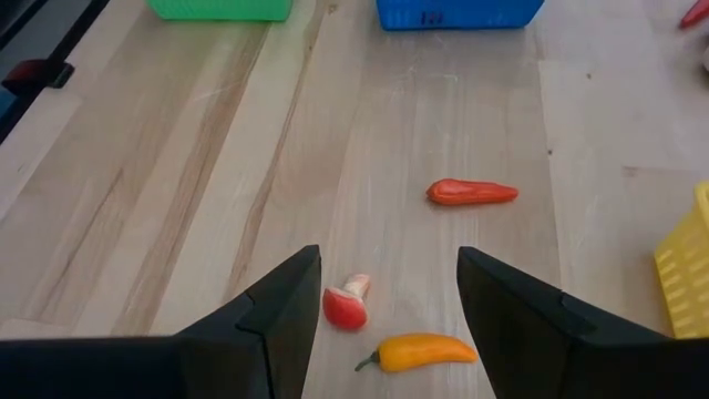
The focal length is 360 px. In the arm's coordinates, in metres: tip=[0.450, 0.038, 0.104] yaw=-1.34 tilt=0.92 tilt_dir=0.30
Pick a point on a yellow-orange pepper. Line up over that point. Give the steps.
Yellow-orange pepper: at (410, 350)
Spot straight below the gripper: (391, 334)
Offset right in the image ≈ 0.009 m
Offset up in the image ≈ -0.010 m
Image right, in the arm's axes = (cos(yaw), sin(yaw)) = (cos(-1.34), sin(-1.34)) = (0.229, -0.973)
Image up, in the arm's axes = (-sin(yaw), cos(yaw)) = (0.973, 0.229)
Move = offset right * image right + offset up * image up = 0.009 * (0.229, -0.973) + (-0.010) * (0.973, 0.229) = (-0.008, -0.011) m
New position = tip + move = (0.450, 0.038) + (-0.008, -0.011) = (0.442, 0.027) m
Length of the move = sqrt((-0.008)^2 + (-0.011)^2) = 0.014 m
Already lined up (within 0.02 m)? 0.014 < 0.02, so yes
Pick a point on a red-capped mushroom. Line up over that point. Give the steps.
Red-capped mushroom: at (343, 299)
Spot straight below the gripper: (391, 334)
Offset right in the image ≈ -0.024 m
Offset up in the image ≈ 0.013 m
Image right, in the arm's axes = (cos(yaw), sin(yaw)) = (cos(-1.34), sin(-1.34)) = (0.229, -0.973)
Image up, in the arm's axes = (-sin(yaw), cos(yaw)) = (0.973, 0.229)
Move = offset right * image right + offset up * image up = -0.024 * (0.229, -0.973) + 0.013 * (0.973, 0.229) = (0.007, 0.026) m
New position = tip + move = (0.450, 0.038) + (0.007, 0.026) = (0.457, 0.064) m
Length of the move = sqrt(0.007^2 + 0.026^2) = 0.027 m
Already lined up (within 0.02 m)? 0.027 >= 0.02, so no
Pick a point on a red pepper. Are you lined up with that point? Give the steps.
Red pepper: at (451, 192)
Spot straight below the gripper: (391, 334)
Offset right in the image ≈ 0.041 m
Offset up in the image ≈ 0.083 m
Image right, in the arm's axes = (cos(yaw), sin(yaw)) = (cos(-1.34), sin(-1.34)) = (0.229, -0.973)
Image up, in the arm's axes = (-sin(yaw), cos(yaw)) = (0.973, 0.229)
Move = offset right * image right + offset up * image up = 0.041 * (0.229, -0.973) + 0.083 * (0.973, 0.229) = (0.090, -0.021) m
New position = tip + move = (0.450, 0.038) + (0.090, -0.021) = (0.540, 0.017) m
Length of the move = sqrt(0.090^2 + (-0.021)^2) = 0.092 m
Lined up (within 0.02 m)? 0.092 >= 0.02, so no
